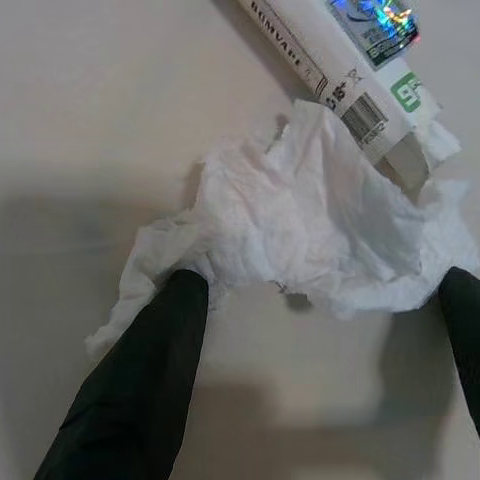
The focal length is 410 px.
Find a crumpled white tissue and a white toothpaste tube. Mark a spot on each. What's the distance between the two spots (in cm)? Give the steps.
Crumpled white tissue: pixel (302, 229), depth: about 9.6 cm
White toothpaste tube: pixel (310, 60), depth: about 9.8 cm
Gap across the image: about 4.1 cm
Depth gap = 9.8 - 9.6 = 0.2 cm
Straight-line distance = sqrt(gap across the image^2 + depth gap^2) = sqrt(4.1^2 + 0.2^2) = 4.1 cm
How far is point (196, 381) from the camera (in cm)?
9.8
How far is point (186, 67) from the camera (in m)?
0.099
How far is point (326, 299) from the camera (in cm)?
8.8
